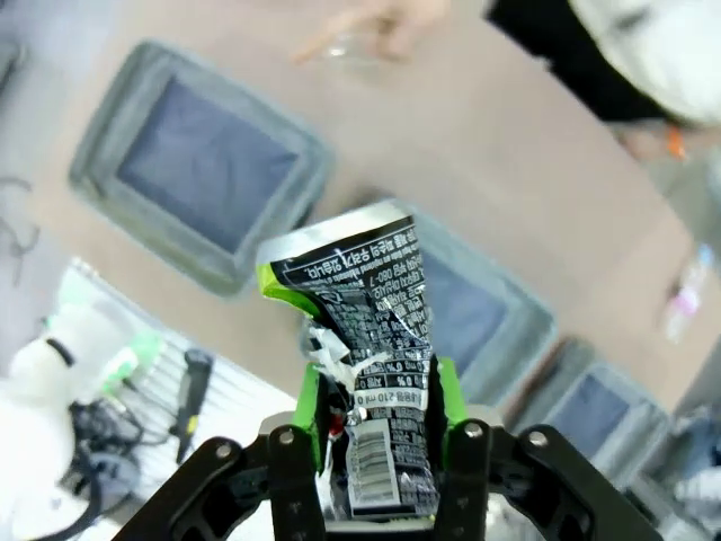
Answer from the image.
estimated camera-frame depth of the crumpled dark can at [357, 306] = 107 mm
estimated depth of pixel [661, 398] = 634 mm
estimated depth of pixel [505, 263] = 552 mm
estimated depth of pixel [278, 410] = 736 mm
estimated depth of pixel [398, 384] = 112 mm
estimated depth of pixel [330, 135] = 502 mm
